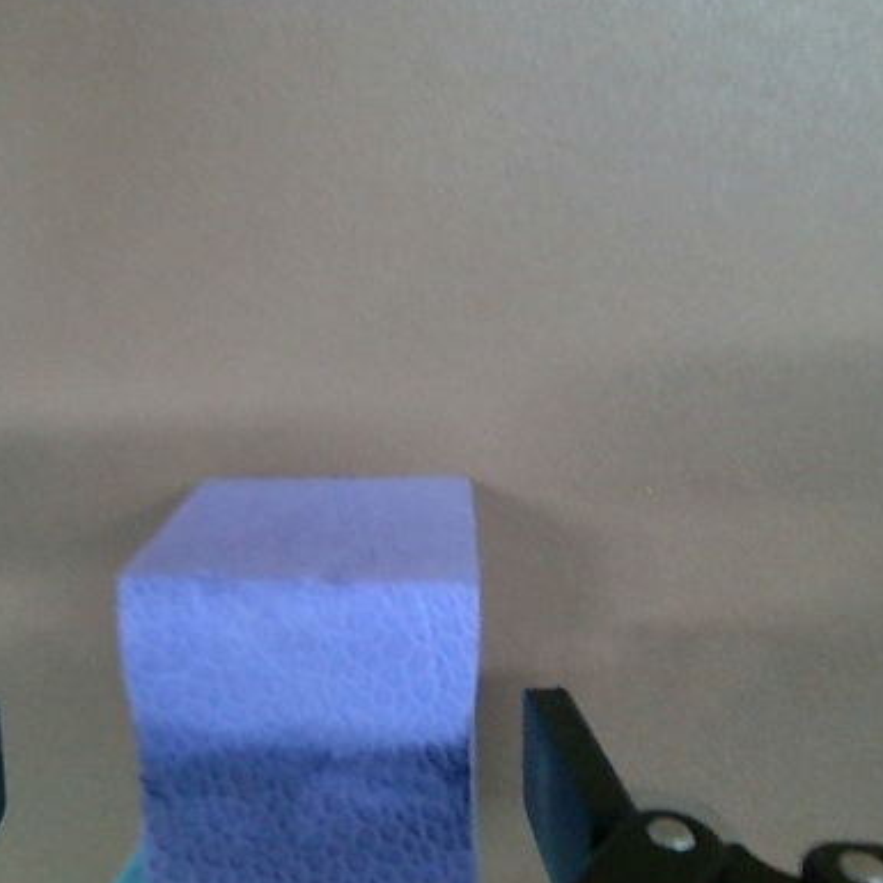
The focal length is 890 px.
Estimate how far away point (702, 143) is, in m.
0.173
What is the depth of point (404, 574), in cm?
13.2
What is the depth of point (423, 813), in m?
0.134
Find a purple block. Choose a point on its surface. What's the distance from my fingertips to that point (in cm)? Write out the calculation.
Where the fingertips would meet: pixel (266, 702), depth ≈ 16.4 cm
Purple block: pixel (301, 615), depth ≈ 13.1 cm
Ahead = object depth − fingertip depth = 13.1 − 16.4 = -3.3 cm
Right of the fingertips ≈ 0.7 cm
Down from the fingertips ≈ -2.5 cm
Total distance = √(ahead² + right² + down²) = √((-3.3)² + 0.7² + (-2.5)²) = 4.2 cm
